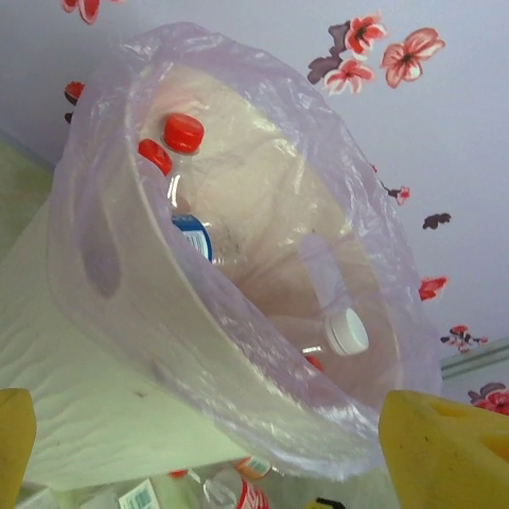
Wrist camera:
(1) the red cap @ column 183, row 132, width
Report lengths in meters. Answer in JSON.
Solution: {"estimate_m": 0.030}
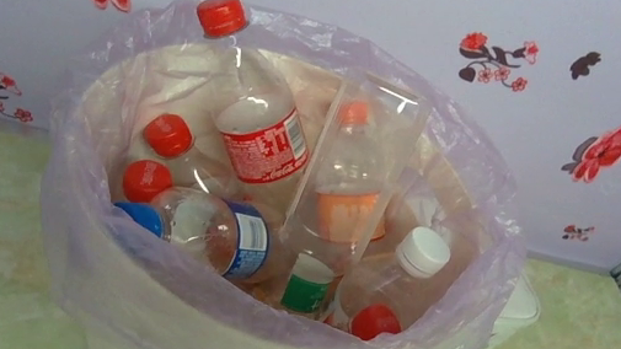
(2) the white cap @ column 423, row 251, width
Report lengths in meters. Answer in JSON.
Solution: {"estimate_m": 0.030}
